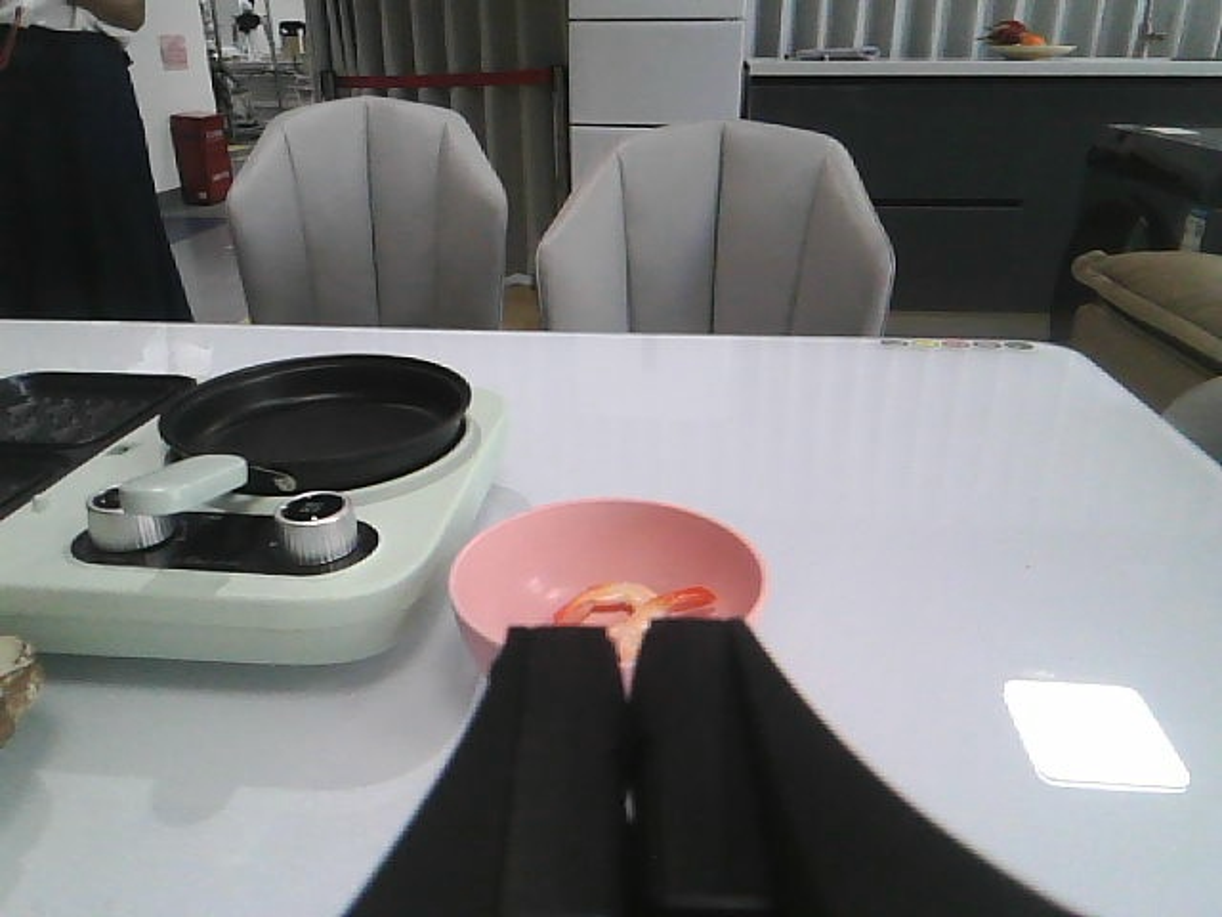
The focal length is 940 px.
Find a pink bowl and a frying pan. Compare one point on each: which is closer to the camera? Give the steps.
Pink bowl: at (537, 558), depth ≈ 43.8 cm
Frying pan: at (346, 421), depth ≈ 55.7 cm
Depths: 43.8 < 55.7
Answer: pink bowl
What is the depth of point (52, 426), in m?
0.56
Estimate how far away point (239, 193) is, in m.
1.65
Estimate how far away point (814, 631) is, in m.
0.46
